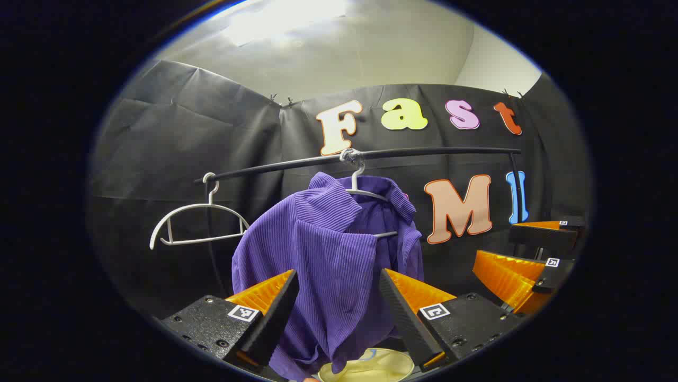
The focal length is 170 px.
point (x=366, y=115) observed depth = 79.4 cm.
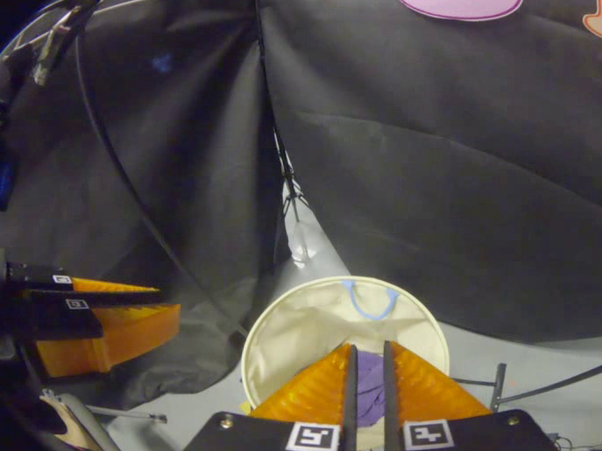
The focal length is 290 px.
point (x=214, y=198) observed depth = 59.8 cm.
